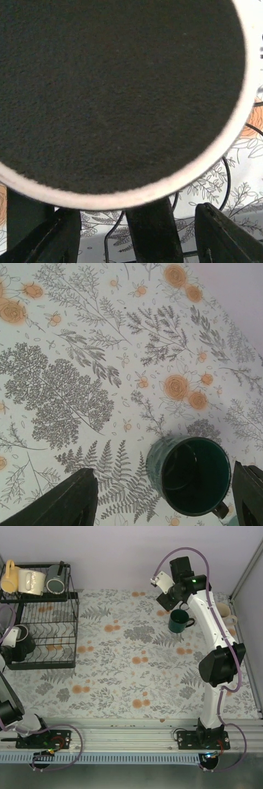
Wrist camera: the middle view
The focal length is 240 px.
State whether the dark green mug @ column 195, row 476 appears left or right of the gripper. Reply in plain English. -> To grasp the dark green mug @ column 195, row 476, the jaws have to slide right.
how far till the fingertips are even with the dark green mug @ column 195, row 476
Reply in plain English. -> Along the tool axis, the dark green mug @ column 195, row 476 sits beyond the tool tip by 18.8 cm.
